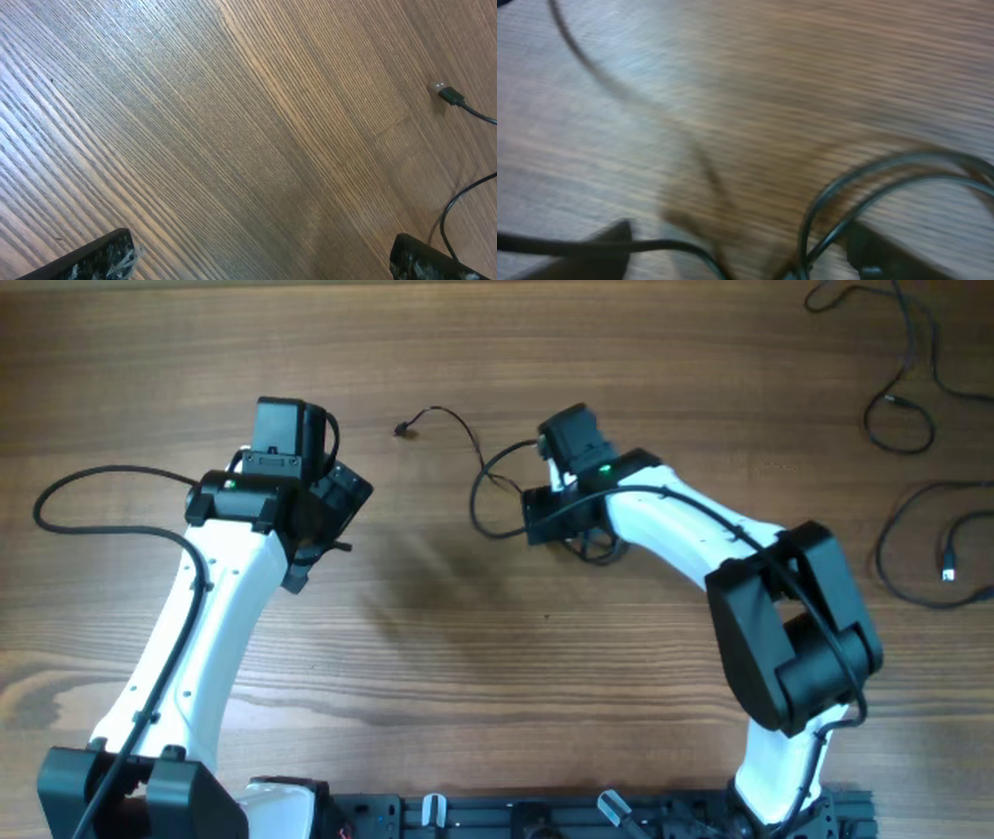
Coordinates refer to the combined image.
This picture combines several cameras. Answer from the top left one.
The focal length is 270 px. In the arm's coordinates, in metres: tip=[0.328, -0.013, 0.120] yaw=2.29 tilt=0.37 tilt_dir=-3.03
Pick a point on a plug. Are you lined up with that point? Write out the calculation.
Plug: at (448, 93)
Spot straight below the gripper: (229, 167)
Error right in the image ≈ 0.207 m
Error up in the image ≈ 0.066 m
Image right, in the arm's axes = (cos(yaw), sin(yaw)) = (cos(2.29), sin(2.29)) = (-0.659, 0.752)
Image up, in the arm's axes = (-sin(yaw), cos(yaw)) = (-0.752, -0.659)
Move = error right * image right + error up * image up = 0.207 * (-0.659, 0.752) + 0.066 * (-0.752, -0.659) = (-0.186, 0.112) m
Target = tip + move = (0.328, -0.013) + (-0.186, 0.112) = (0.142, 0.099) m
Length of the move = sqrt((-0.186)^2 + 0.112^2) = 0.217 m
Lined up (within 0.02 m)? 0.217 >= 0.02, so no
